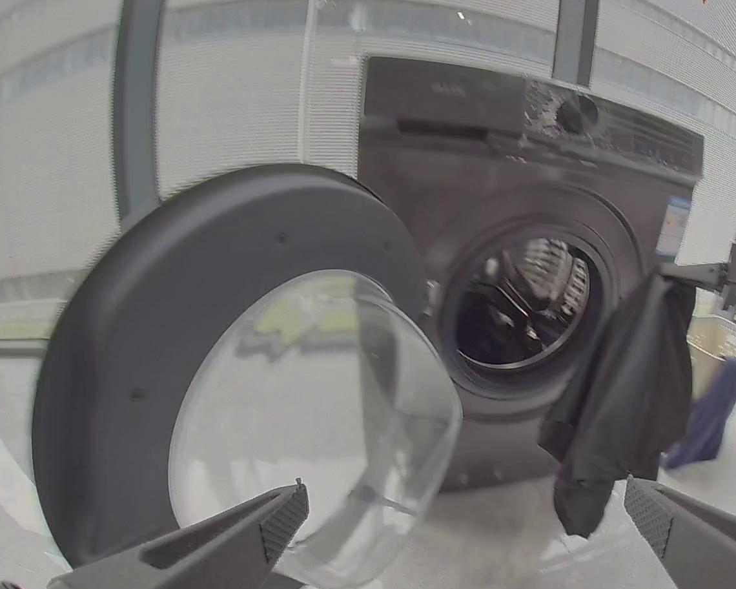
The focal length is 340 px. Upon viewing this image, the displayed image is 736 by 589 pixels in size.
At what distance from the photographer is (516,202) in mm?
442

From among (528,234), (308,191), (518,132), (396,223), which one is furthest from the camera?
(528,234)

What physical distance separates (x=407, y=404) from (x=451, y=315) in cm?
20.0

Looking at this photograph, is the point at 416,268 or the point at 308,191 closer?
the point at 308,191

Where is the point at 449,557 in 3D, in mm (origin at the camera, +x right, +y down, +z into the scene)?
(135, 534, 549)

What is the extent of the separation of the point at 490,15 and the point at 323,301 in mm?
1258

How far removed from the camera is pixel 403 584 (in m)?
0.511

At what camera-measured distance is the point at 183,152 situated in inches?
43.98

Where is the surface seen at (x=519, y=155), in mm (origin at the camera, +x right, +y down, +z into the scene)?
(197, -195, 409)

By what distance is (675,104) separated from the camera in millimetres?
988

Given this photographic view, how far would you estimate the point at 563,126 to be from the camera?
383 millimetres

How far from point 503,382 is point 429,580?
1.393 ft

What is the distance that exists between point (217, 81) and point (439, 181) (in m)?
1.037

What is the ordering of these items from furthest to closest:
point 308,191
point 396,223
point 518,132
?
point 518,132 > point 396,223 > point 308,191

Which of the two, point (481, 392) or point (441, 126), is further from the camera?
point (481, 392)

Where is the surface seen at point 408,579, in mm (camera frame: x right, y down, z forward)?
(46, 547, 517)

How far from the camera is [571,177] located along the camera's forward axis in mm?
417

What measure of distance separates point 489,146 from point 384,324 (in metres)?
0.282

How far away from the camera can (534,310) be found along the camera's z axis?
803 mm

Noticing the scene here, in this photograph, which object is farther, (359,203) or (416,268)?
(416,268)

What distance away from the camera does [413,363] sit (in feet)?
1.118

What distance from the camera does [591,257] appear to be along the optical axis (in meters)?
0.466

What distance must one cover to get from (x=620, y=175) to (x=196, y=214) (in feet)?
1.780
